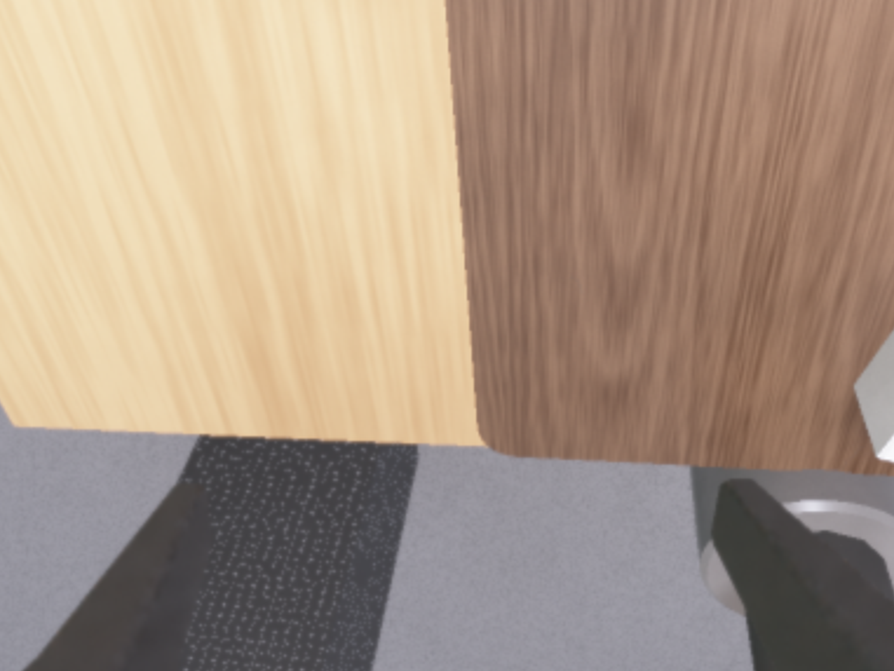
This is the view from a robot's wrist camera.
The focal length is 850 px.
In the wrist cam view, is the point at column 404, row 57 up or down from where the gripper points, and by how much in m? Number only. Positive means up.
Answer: +0.050
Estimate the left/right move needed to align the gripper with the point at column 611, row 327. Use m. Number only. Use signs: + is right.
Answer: +0.073
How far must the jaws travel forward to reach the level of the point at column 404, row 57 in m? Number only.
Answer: 0.178
